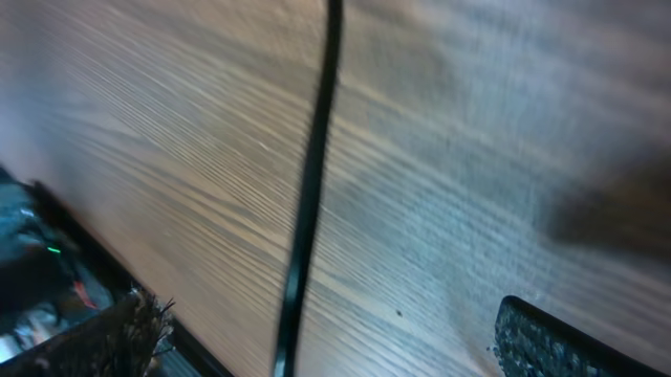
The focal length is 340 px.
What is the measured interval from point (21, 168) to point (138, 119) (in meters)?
0.433

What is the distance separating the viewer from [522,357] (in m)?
0.082

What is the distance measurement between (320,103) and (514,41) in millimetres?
72

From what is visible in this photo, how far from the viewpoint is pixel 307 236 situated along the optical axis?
175 millimetres

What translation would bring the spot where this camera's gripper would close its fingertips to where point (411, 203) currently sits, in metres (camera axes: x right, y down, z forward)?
(0.031, -0.028, 0.037)

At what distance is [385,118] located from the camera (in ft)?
0.408

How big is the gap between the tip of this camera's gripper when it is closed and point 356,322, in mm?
92

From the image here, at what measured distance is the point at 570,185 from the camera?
0.321 feet

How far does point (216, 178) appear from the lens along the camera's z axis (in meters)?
0.205

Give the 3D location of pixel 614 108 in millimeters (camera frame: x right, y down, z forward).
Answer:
(72, -20, 86)

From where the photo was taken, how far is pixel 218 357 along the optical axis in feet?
1.047

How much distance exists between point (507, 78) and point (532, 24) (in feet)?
0.047

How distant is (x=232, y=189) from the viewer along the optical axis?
199mm

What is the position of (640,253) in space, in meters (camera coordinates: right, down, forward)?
(0.086, 0.019, 0.094)

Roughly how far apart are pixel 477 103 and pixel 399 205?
49mm

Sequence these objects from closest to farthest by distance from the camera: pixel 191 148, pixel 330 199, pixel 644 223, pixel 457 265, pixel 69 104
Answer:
pixel 644 223 < pixel 457 265 < pixel 330 199 < pixel 191 148 < pixel 69 104

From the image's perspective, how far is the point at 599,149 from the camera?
9.1 cm

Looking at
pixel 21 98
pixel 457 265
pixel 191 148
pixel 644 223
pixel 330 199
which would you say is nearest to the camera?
pixel 644 223

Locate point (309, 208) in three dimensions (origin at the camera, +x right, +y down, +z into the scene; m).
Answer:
(-0.011, 0.011, 0.167)

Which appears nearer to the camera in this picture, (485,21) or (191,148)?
(485,21)

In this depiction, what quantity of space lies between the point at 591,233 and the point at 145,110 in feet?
0.801

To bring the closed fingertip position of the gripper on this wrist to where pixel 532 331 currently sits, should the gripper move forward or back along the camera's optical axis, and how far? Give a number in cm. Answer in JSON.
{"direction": "back", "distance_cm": 1.7}

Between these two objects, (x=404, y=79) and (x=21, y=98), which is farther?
(x=21, y=98)

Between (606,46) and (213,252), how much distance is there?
0.237 meters

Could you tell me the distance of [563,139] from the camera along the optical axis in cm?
9.5

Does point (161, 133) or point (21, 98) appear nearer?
point (161, 133)

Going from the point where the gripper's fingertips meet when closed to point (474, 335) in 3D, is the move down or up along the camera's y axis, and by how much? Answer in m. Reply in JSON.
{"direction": "down", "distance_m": 0.026}
